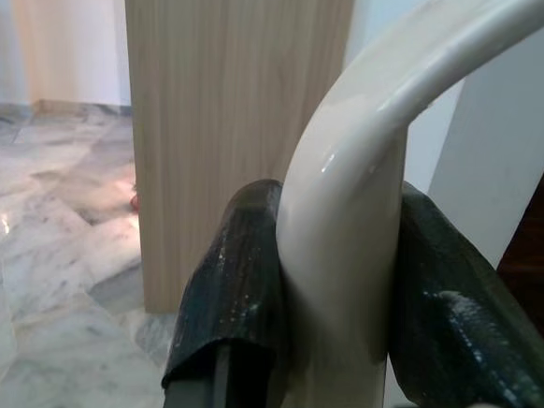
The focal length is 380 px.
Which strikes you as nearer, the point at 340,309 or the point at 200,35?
the point at 340,309

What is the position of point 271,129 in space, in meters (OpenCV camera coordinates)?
(-0.001, -0.164, 0.833)

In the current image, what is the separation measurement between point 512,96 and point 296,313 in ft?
1.355

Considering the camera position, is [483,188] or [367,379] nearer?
[367,379]

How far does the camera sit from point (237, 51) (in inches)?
29.22

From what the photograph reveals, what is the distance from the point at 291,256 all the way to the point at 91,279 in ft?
4.169

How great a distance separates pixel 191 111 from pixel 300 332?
79.3cm

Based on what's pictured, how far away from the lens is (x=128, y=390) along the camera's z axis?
2.861 feet

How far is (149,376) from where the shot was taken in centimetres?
90.5

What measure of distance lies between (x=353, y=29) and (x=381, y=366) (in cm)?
74.6

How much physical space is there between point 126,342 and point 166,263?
0.225 meters

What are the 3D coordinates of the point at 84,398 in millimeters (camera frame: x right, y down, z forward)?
(-413, 428, 852)

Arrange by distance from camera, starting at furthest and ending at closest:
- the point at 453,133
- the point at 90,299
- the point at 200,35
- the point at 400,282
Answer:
the point at 90,299, the point at 200,35, the point at 453,133, the point at 400,282

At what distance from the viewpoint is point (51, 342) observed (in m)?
0.963

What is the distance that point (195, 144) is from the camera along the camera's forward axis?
0.842m

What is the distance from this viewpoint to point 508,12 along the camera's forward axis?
0.063 meters

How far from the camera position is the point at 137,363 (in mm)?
934

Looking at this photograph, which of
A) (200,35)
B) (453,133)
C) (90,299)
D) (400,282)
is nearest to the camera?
(400,282)

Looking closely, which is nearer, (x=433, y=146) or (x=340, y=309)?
(x=340, y=309)

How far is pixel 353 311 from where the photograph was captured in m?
0.063

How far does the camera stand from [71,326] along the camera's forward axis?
1.015 meters

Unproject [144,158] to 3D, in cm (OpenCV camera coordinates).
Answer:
(-28.5, -10.2, 85.4)

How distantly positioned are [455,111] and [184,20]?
0.533 meters
